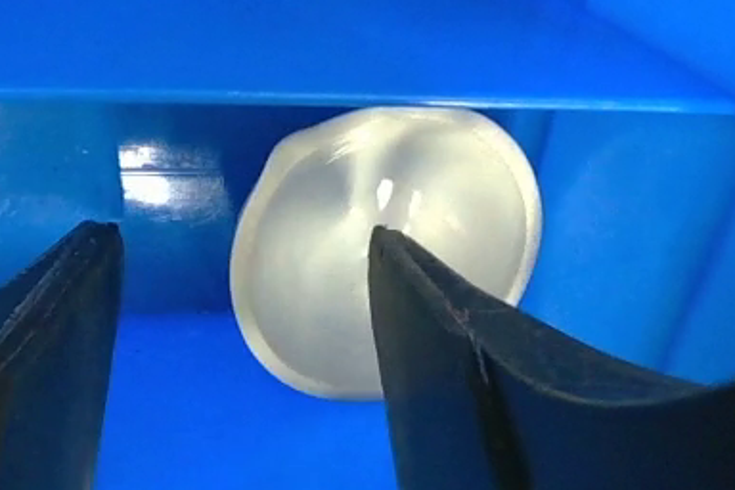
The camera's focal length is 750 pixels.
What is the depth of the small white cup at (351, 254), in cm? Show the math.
Physical span ≈ 6.4 cm
Edge pixels: (242, 330), (514, 142)
Apparent span = √((514 - 242)² + (330 - 142)²) = 331 px
Distance = focal length · physical span / apparent span = 750 · 6.4 / 331 = 14.5 cm
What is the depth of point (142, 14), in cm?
11.4
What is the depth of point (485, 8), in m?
0.130
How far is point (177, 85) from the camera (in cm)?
9.0
